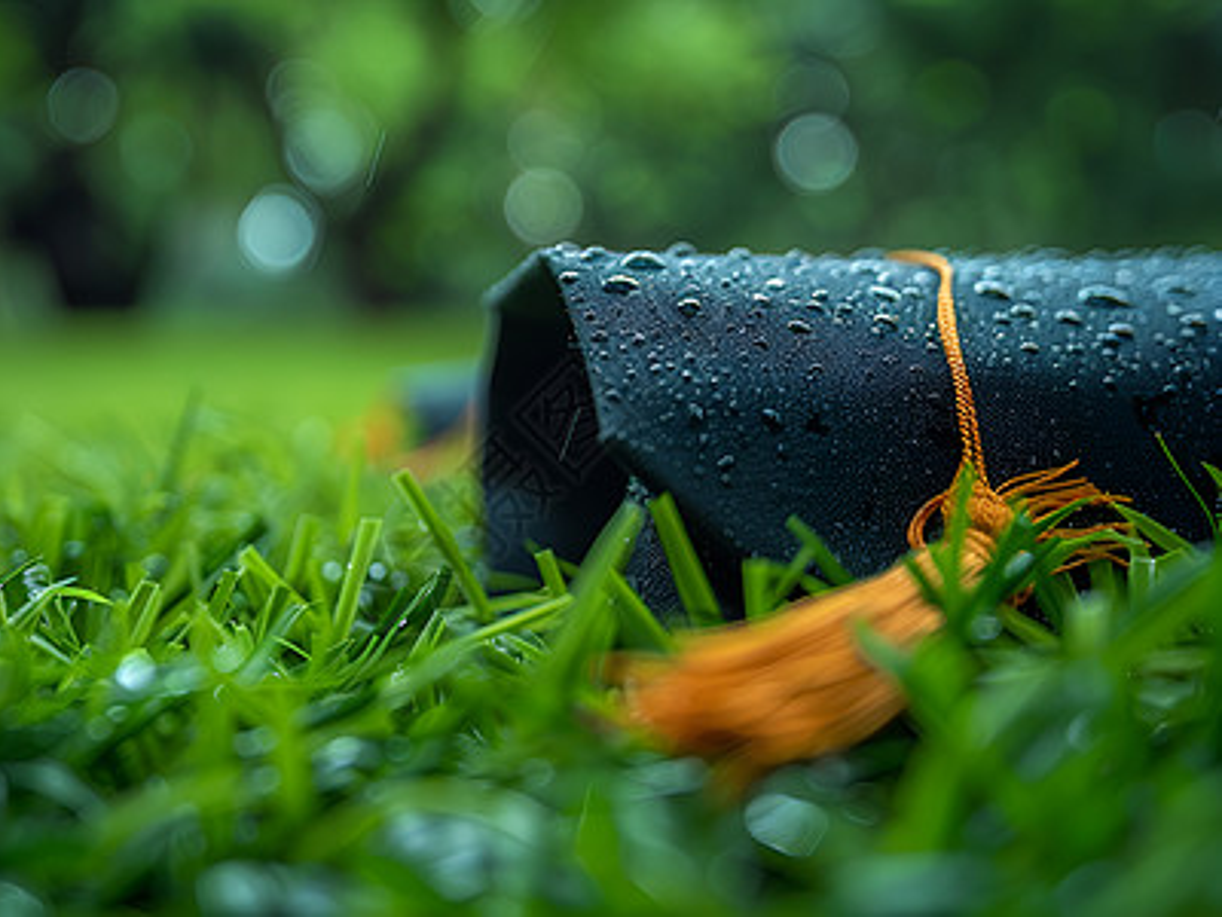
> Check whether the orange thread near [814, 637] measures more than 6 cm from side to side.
Nope
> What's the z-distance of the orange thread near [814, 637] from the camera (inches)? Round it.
13 in
